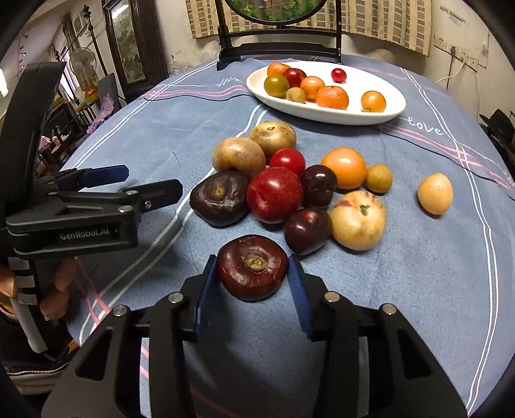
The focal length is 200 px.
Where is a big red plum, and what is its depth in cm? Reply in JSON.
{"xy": [275, 195], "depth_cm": 11.9}
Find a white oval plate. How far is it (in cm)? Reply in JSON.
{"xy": [393, 111], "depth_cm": 17.6}
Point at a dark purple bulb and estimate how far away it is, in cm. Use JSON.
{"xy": [219, 198], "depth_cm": 14.1}
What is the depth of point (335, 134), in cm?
20.5
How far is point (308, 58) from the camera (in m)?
0.459
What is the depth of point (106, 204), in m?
0.076
